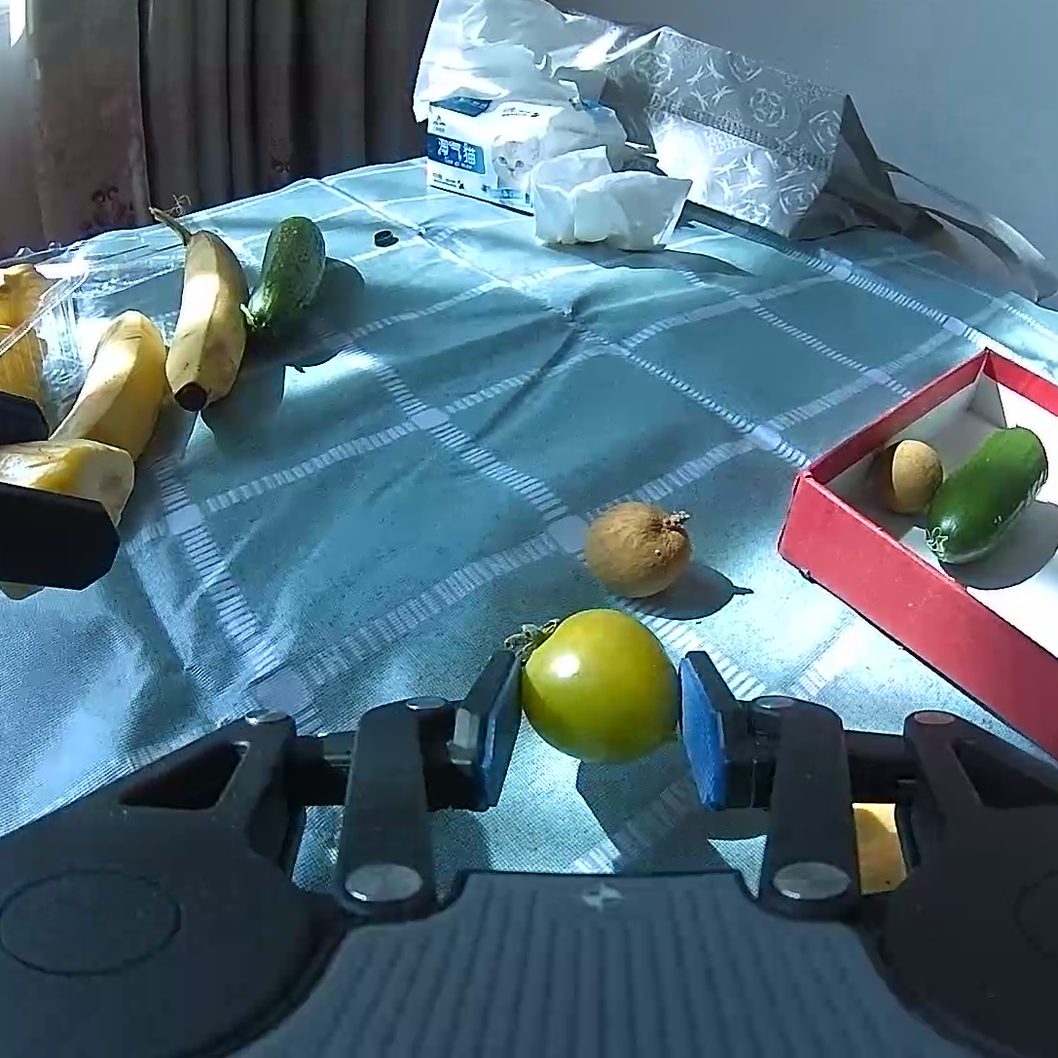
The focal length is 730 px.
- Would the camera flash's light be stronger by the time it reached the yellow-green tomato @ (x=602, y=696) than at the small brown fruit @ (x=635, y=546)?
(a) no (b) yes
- (b)
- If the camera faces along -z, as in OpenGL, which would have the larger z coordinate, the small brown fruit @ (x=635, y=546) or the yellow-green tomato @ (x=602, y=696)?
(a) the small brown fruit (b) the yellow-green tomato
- (b)
